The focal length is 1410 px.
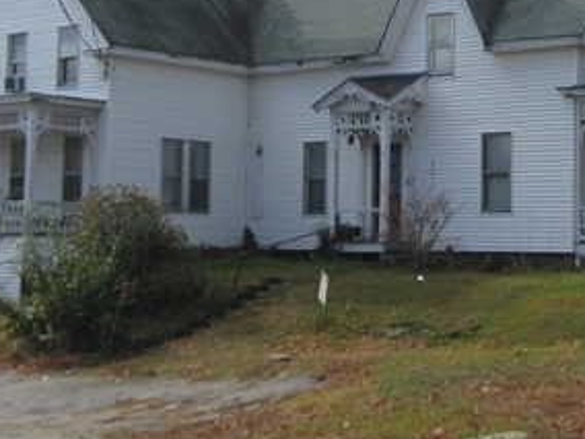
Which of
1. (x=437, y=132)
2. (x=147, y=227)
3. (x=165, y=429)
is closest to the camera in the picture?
(x=165, y=429)

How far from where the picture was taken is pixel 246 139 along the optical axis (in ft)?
117

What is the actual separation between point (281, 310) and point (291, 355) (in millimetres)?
3614

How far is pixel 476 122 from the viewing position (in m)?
30.9

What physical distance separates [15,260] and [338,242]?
707 cm

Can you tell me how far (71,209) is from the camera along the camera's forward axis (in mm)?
30361

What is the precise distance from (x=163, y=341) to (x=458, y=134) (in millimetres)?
9421

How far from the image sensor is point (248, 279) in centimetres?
2911

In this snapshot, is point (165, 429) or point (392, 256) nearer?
point (165, 429)

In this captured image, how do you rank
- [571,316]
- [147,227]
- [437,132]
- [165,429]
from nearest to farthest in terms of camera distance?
1. [165,429]
2. [571,316]
3. [147,227]
4. [437,132]

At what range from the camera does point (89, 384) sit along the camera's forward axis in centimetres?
2222

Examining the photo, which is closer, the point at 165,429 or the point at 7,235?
the point at 165,429

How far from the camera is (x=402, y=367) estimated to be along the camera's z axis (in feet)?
62.6

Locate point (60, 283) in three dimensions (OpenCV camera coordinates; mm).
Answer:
(-3980, 1081, 24879)

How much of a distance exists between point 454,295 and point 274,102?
11637 mm

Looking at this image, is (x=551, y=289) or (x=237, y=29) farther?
(x=237, y=29)

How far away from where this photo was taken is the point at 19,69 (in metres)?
35.2

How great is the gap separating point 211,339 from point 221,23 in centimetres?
1351

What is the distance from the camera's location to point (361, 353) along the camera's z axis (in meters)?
21.4

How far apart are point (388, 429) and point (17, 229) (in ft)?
56.1

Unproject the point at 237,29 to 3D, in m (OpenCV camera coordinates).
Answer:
(-1.42, -4.92, 36.55)

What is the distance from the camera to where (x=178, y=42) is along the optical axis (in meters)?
33.9

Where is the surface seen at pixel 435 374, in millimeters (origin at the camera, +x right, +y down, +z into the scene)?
(1837, 1975, 18156)
